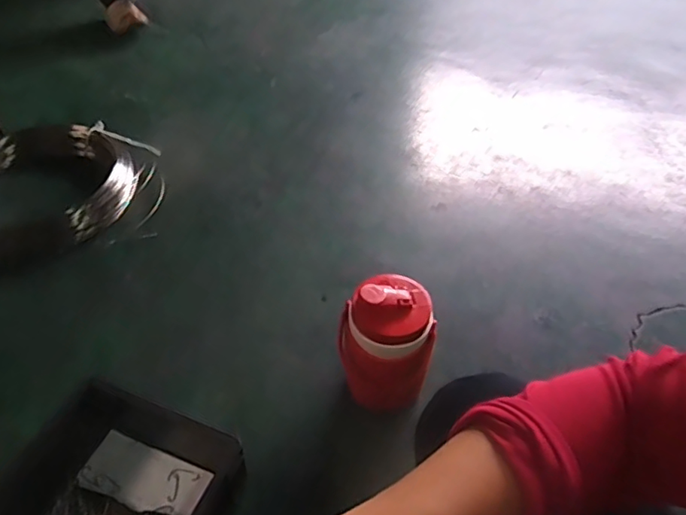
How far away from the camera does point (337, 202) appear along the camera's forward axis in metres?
1.227

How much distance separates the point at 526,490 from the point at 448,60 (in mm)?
1582

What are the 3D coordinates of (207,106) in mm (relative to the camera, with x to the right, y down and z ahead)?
(-358, -400, 1457)

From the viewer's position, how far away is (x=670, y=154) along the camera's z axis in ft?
4.338

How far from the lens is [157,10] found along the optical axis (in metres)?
1.881

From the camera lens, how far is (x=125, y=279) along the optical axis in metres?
1.035

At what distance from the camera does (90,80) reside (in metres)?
1.556

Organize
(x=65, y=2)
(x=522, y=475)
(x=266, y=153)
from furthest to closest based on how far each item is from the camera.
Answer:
1. (x=65, y=2)
2. (x=266, y=153)
3. (x=522, y=475)

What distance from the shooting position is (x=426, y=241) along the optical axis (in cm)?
115.0

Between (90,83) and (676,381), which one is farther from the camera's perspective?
(90,83)

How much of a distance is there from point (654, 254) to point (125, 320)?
1.030 metres

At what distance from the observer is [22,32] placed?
1896mm

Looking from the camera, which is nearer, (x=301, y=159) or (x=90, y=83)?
(x=301, y=159)

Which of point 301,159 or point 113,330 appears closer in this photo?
point 113,330

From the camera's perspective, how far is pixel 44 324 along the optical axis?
3.136 feet

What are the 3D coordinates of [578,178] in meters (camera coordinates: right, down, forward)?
(0.543, -0.183, 1.268)

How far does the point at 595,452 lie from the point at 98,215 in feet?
3.567

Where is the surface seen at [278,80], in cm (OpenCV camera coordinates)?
(-18.2, -49.9, 155.3)

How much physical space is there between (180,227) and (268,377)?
0.417 meters

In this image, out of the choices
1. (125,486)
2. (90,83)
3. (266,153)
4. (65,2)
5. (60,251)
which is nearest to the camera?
(125,486)

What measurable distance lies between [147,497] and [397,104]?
110.8 cm

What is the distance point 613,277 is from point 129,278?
925mm

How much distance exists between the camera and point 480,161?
1.306 meters
